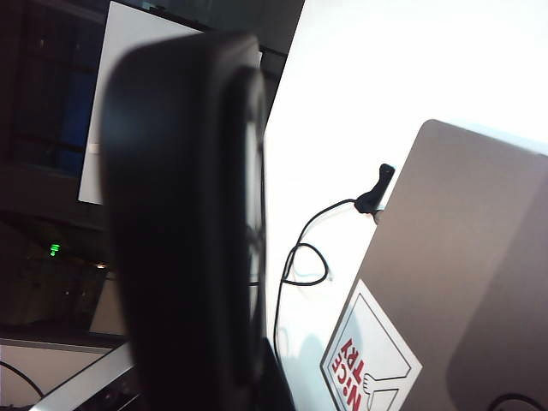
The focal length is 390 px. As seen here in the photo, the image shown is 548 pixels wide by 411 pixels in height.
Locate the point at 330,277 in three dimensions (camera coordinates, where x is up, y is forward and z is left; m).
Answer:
(-0.077, 0.406, -0.053)

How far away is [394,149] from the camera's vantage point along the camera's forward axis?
1.124 feet

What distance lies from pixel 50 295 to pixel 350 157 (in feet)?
16.469

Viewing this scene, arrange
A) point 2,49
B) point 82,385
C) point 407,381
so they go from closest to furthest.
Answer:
1. point 82,385
2. point 407,381
3. point 2,49

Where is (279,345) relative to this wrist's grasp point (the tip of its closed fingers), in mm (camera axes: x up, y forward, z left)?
(-143, 403, -10)

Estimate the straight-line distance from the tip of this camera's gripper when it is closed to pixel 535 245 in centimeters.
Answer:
15.2

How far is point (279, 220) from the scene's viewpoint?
60.3 cm

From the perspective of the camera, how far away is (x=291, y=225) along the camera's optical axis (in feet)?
1.800

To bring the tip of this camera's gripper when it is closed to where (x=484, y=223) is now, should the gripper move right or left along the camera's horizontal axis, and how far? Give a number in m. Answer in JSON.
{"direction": "right", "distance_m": 0.118}

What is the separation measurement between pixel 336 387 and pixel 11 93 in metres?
4.561

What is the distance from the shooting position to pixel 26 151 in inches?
157.03

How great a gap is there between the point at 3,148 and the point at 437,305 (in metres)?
4.698

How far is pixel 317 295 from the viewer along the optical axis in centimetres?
42.6

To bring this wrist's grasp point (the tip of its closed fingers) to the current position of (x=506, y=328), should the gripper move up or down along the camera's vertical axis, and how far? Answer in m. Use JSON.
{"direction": "down", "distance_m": 0.021}

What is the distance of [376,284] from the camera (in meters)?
0.291

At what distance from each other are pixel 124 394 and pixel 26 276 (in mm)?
5041

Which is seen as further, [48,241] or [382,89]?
[48,241]

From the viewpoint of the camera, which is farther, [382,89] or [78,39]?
[78,39]

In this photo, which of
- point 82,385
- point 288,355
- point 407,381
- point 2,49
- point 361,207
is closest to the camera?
point 82,385

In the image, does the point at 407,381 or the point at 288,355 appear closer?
the point at 407,381

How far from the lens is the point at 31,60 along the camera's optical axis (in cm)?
377.7

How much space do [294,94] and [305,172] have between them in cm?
18.9

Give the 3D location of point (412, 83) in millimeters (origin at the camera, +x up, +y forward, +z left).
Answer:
(105, 339, -116)

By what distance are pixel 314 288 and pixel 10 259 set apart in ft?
16.069

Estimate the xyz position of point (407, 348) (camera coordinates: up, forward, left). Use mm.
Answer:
(-90, 246, -81)

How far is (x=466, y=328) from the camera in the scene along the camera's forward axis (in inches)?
8.13

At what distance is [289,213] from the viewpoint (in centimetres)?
56.7
